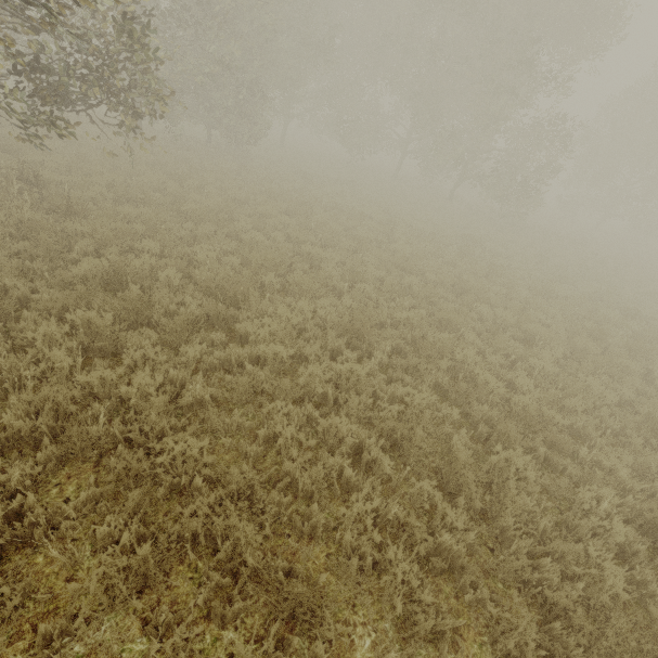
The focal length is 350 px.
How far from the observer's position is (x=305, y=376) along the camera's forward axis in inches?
211

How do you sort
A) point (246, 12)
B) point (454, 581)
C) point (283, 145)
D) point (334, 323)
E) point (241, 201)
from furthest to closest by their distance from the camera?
point (283, 145) → point (246, 12) → point (241, 201) → point (334, 323) → point (454, 581)

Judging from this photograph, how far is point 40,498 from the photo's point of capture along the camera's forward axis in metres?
3.49

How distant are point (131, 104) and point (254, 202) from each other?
16.7 feet

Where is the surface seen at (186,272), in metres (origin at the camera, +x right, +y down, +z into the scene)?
(-3.20, -1.28, 7.80)

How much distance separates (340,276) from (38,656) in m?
8.02

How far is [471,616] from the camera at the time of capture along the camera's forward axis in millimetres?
3601

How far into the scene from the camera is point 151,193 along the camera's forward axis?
37.4 feet

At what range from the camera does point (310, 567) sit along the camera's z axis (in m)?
3.64

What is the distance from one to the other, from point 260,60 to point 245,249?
48.4 ft

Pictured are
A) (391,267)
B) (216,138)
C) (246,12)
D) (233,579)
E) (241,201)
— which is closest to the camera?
(233,579)

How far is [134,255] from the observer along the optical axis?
322 inches

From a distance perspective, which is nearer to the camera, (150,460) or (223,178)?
(150,460)

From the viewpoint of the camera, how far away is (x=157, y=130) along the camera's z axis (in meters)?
21.1

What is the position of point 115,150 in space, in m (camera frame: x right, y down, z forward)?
(-9.26, -7.77, 14.91)

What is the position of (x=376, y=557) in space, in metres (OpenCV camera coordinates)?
(0.49, 2.34, 3.60)

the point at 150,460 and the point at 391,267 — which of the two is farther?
the point at 391,267

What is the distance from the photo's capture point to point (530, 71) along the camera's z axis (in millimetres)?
15730

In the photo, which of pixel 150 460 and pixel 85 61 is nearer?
pixel 150 460

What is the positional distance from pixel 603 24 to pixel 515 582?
24.8 meters

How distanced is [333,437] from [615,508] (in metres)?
3.99

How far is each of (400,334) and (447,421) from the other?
89.2 inches

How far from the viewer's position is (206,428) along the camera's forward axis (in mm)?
4743
